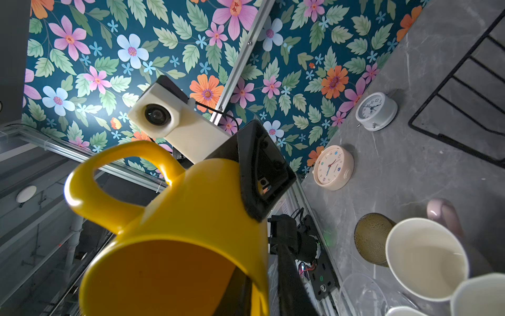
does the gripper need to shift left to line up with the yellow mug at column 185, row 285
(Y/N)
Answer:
Y.
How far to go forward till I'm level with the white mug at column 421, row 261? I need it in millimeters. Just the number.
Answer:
95
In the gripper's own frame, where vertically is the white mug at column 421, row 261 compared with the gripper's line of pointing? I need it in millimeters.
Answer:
down 157
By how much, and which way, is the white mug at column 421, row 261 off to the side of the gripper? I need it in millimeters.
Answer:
right 226
